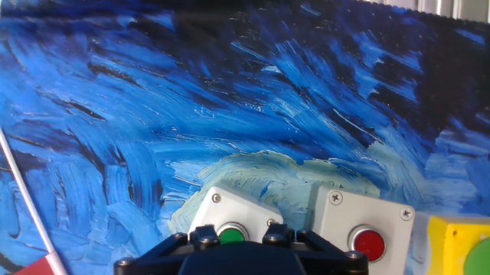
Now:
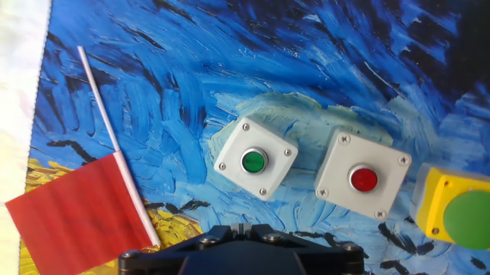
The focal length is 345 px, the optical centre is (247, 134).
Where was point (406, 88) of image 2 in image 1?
[382, 131]
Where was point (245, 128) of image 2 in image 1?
[215, 200]
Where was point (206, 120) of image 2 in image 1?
[163, 196]
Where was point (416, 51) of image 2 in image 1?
[384, 92]
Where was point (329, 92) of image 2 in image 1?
[302, 145]
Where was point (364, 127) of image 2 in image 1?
[346, 181]
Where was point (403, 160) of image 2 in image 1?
[406, 213]
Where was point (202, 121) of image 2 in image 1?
[158, 198]
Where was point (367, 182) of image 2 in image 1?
[373, 247]
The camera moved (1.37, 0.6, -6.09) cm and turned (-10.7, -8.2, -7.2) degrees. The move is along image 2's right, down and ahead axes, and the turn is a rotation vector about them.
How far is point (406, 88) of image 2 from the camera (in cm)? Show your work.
Same point in image 1: (382, 131)
Lens distortion: small
Without the rotation = (382, 131) rotated by (10.7, 8.2, 7.2) degrees = (449, 85)
Parallax in x = 449 - 406 = 43 px
Pixels from centre = 449 - 247 = 202 px
Depth = (focal length * move right - pixels from centre * move ahead) / parallax = (345 * 1.37 - 202 * (-6.09)) / 43 = (472.65 - (-1230.18)) / 43 = 1702.83 / 43 = 39.6 cm
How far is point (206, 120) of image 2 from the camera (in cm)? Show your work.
Same point in image 1: (163, 196)
Lens distortion: small
Without the rotation = (163, 196) rotated by (10.7, 8.2, 7.2) degrees = (212, 123)
Parallax in x = 212 - 206 = 6 px, too small to triangulate
Estimated depth: about 43.8 cm
